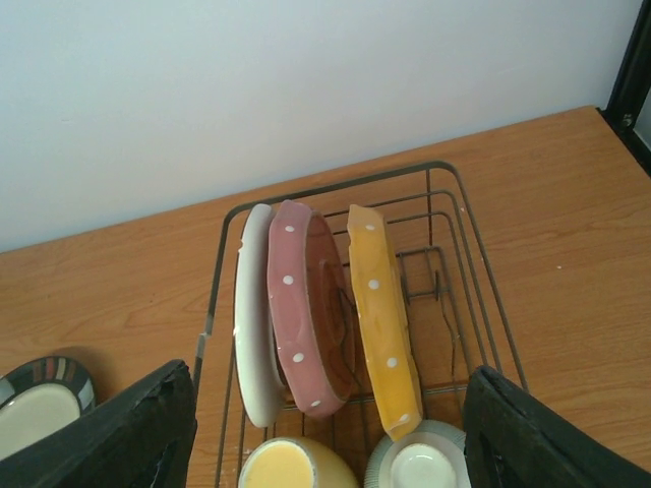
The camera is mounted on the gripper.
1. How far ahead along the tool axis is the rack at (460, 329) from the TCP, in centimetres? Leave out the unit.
25.5
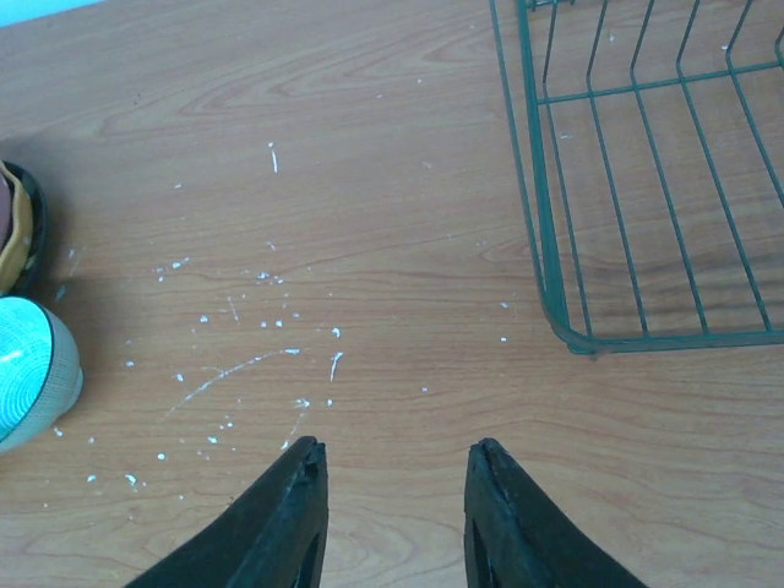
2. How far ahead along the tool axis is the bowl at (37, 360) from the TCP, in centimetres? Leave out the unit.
22.5
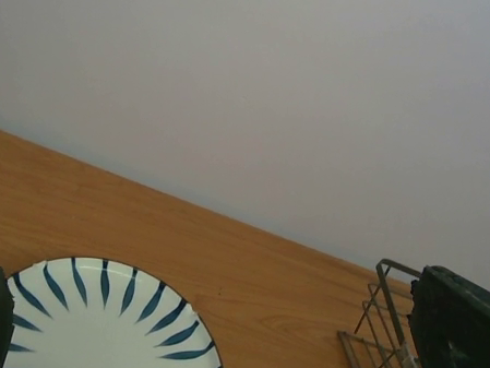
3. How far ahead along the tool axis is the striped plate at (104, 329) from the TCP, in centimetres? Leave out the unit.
18.3
